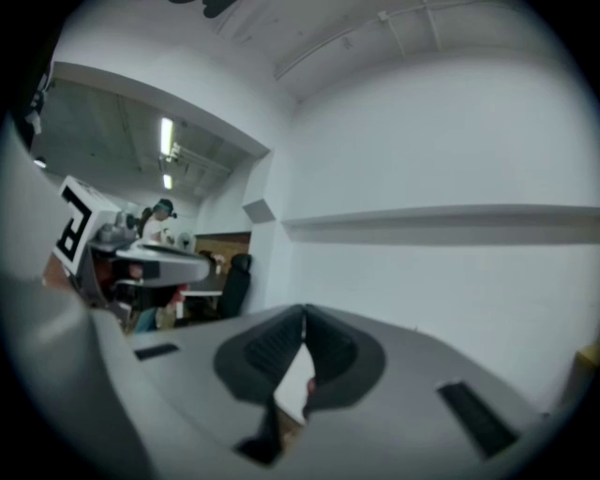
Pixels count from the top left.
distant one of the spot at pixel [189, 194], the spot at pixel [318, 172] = the spot at pixel [189, 194]
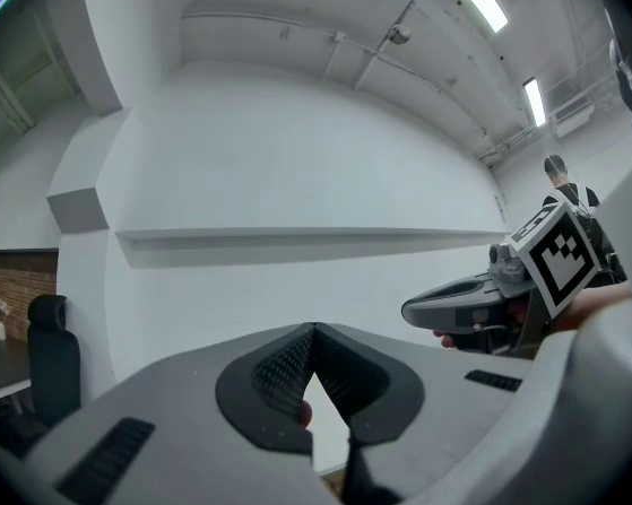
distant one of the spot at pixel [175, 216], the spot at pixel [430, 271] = the spot at pixel [430, 271]
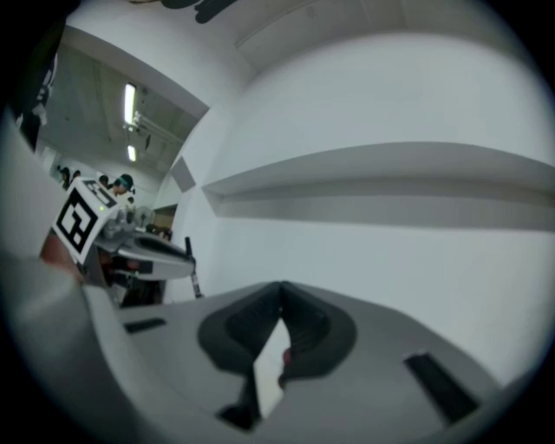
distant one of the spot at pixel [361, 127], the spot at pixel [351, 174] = the spot at pixel [351, 174]
